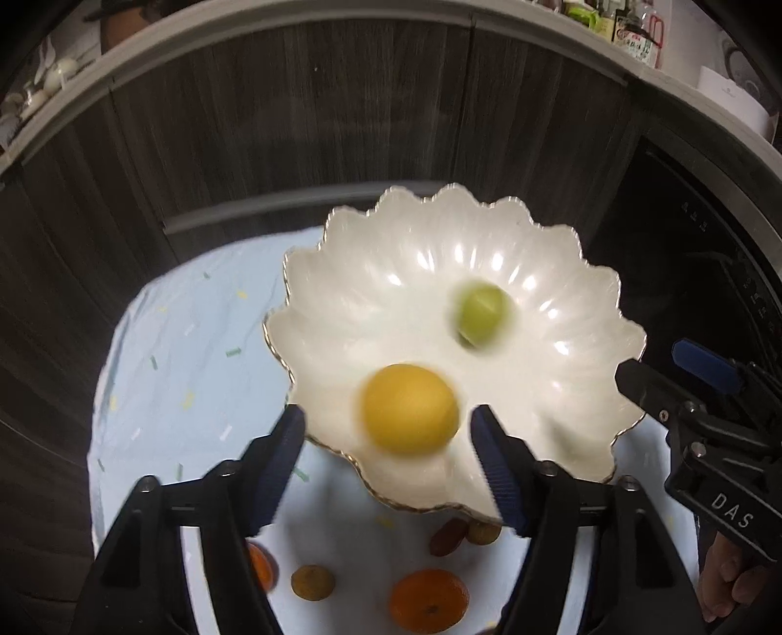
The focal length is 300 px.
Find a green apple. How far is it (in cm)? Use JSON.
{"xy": [482, 310], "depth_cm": 21.3}
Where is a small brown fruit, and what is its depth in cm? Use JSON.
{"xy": [313, 582], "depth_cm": 12.8}
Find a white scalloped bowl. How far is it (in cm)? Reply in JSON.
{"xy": [562, 274], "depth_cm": 24.5}
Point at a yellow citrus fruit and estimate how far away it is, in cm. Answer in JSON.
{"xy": [409, 408], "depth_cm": 15.7}
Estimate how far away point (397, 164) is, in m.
0.464
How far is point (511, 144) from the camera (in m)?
0.438
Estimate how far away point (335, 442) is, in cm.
14.8
